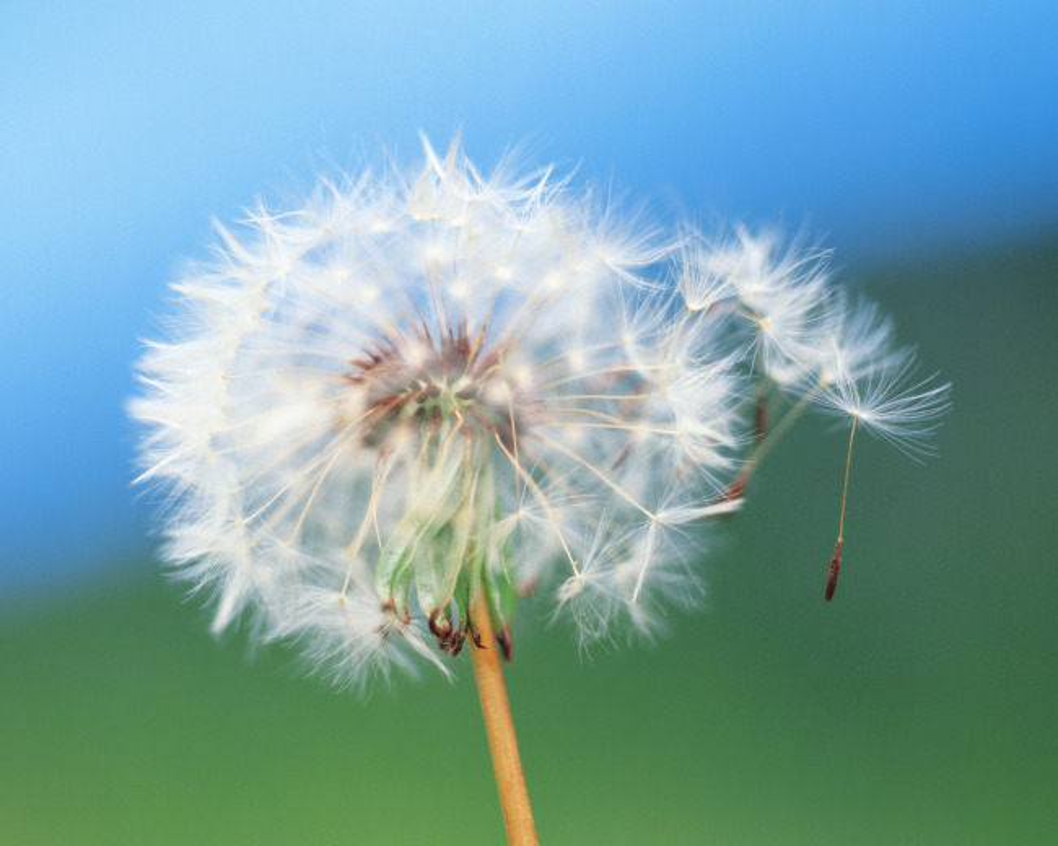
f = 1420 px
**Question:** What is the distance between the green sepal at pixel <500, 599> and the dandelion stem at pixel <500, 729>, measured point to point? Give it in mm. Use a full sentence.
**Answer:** The distance from the green sepal at pixel <500, 599> to the dandelion stem at pixel <500, 729> is 9 mm.

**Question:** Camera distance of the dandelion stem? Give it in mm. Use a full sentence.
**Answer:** The camera is separated from the dandelion stem by 98 mm.

